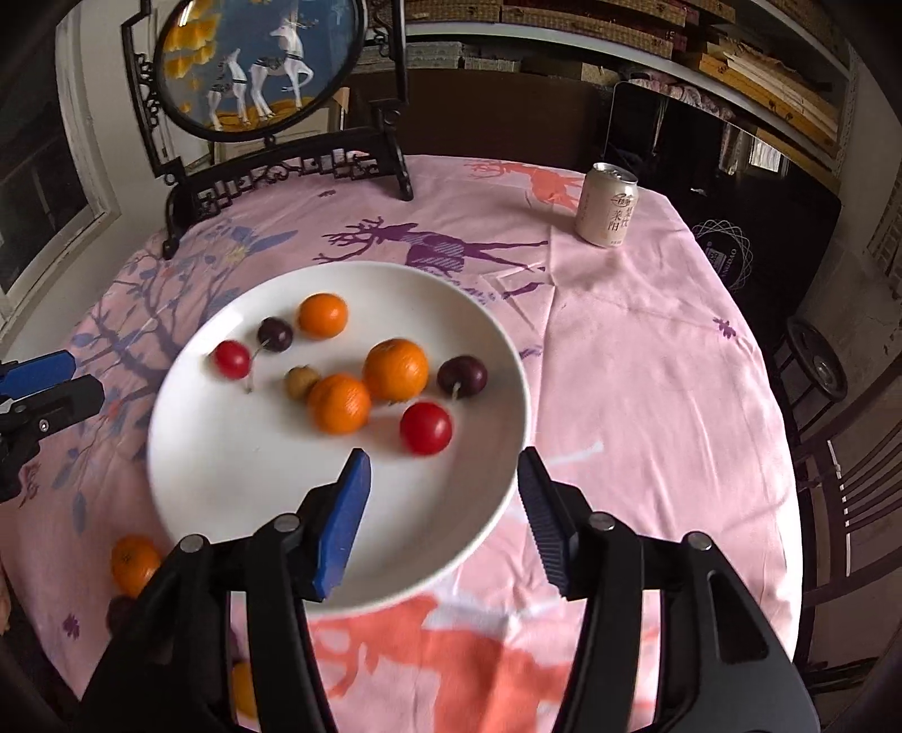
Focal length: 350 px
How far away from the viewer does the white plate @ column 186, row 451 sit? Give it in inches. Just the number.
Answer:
7.3
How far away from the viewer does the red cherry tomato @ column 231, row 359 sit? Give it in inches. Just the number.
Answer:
8.5
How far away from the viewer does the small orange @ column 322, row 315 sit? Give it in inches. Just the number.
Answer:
9.3
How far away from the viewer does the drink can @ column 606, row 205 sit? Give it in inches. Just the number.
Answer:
12.4
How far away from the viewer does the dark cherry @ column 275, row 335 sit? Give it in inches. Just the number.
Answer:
9.1
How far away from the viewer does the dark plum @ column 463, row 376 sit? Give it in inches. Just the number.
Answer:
8.1
